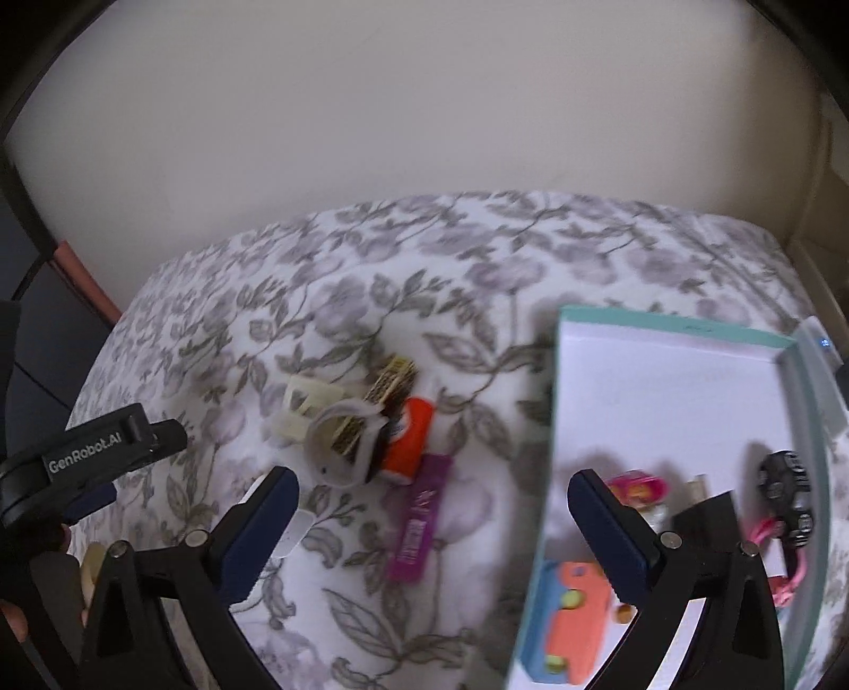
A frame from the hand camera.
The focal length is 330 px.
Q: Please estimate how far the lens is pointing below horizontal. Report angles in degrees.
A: around 51 deg
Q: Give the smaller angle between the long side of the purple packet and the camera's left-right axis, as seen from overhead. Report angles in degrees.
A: around 74 deg
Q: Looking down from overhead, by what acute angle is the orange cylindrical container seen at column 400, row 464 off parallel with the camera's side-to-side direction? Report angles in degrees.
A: around 75 deg
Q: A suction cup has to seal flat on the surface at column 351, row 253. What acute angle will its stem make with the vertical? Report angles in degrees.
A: around 0 deg
